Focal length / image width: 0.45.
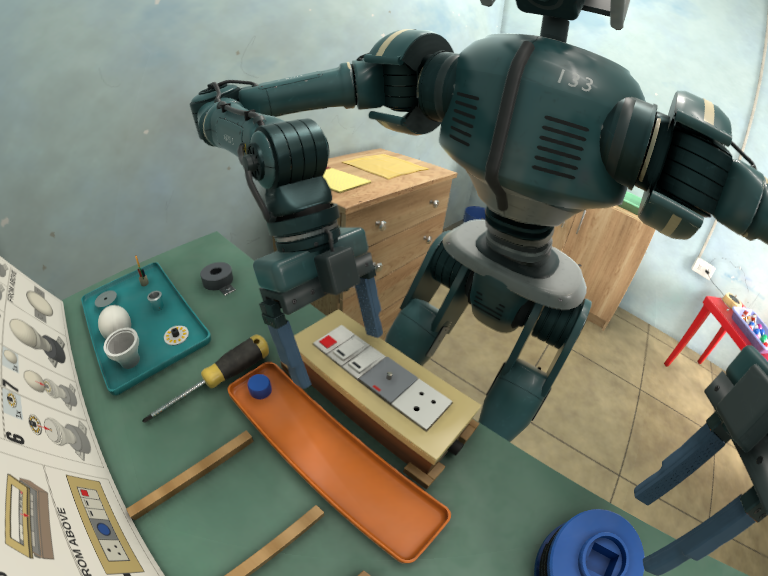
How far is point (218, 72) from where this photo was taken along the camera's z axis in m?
0.81

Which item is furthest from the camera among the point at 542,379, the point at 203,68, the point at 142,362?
the point at 203,68

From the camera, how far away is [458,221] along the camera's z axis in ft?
8.46

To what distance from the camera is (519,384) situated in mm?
605

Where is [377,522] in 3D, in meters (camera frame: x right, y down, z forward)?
(-0.007, 0.236, 0.293)

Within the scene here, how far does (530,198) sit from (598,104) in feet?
0.49

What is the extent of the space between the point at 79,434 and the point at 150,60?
90.3 cm

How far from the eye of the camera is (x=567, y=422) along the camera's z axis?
1.30 metres

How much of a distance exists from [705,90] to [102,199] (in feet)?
9.09

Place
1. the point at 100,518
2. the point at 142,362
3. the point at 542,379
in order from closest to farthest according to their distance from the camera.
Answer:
the point at 100,518
the point at 142,362
the point at 542,379

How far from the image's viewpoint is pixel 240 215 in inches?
44.93

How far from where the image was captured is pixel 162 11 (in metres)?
0.58

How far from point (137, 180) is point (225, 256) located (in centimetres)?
47.5

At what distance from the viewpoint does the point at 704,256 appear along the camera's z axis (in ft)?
4.92

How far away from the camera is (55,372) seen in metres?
0.32

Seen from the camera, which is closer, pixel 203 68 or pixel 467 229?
pixel 467 229

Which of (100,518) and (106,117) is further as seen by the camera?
(106,117)

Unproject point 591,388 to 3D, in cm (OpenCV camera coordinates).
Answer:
(103.0, 49.9, 145.9)

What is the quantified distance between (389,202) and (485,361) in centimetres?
91.4

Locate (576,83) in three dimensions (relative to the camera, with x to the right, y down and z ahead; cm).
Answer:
(20.7, -22.0, 28.8)

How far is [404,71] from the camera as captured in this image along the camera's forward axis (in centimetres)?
45.6

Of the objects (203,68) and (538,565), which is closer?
(538,565)

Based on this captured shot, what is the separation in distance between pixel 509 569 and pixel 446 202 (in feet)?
4.33
